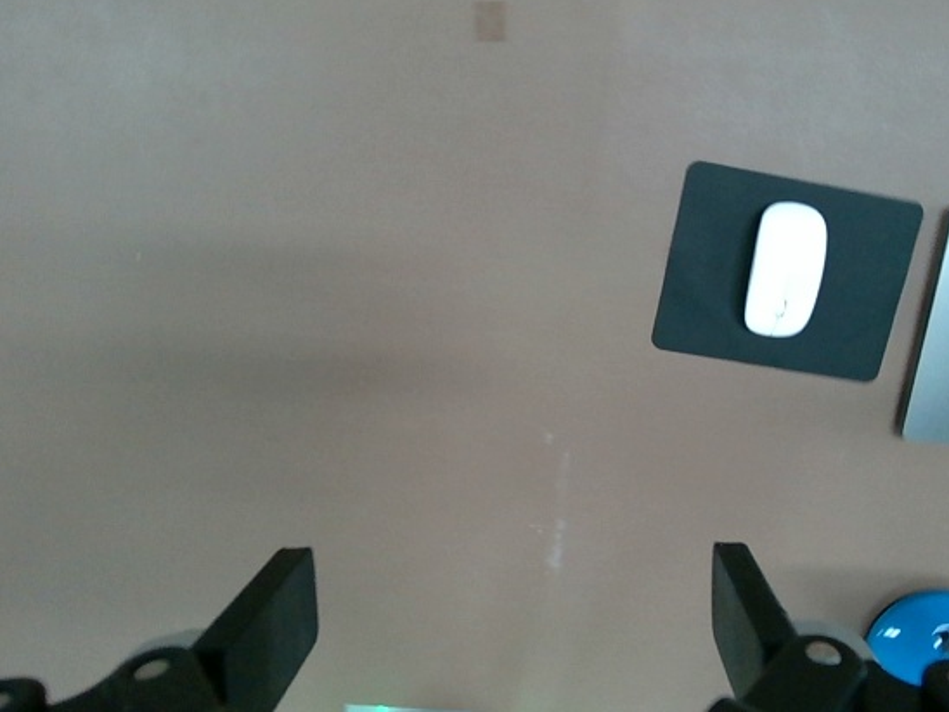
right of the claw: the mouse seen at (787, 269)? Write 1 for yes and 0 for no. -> 1
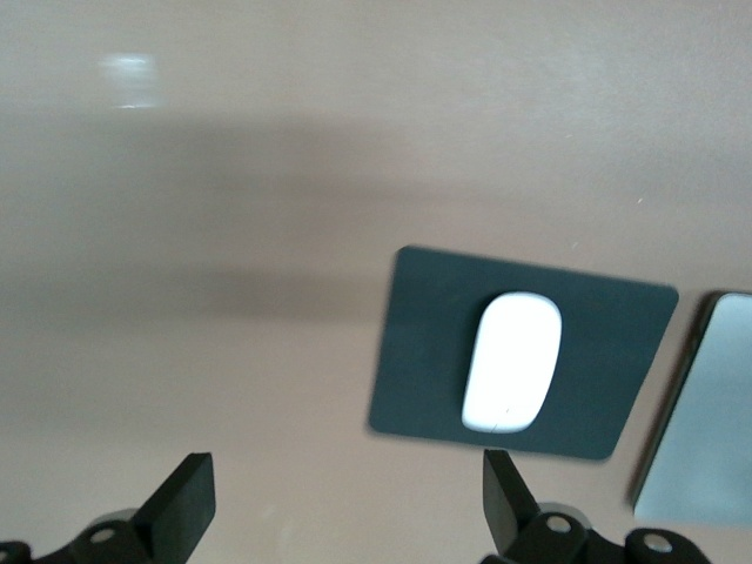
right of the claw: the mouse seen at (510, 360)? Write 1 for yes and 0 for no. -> 1
